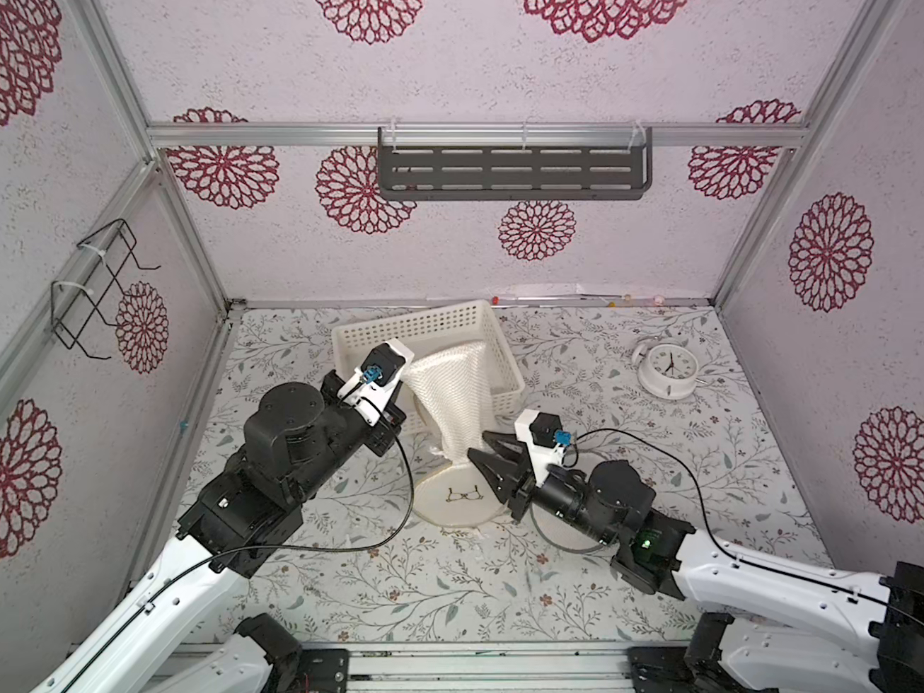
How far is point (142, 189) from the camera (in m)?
0.91
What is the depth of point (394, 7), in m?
0.81
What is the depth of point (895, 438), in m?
0.80
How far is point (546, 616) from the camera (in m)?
0.81
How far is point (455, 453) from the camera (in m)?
0.69
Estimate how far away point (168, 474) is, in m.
1.01
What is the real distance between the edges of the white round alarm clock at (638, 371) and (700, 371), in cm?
11.6
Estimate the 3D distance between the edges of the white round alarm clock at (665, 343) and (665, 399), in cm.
12.1
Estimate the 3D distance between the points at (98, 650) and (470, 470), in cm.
42.8
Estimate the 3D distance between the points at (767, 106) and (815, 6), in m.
0.16
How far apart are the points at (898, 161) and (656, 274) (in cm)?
49.6
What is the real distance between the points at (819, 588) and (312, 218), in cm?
101.1
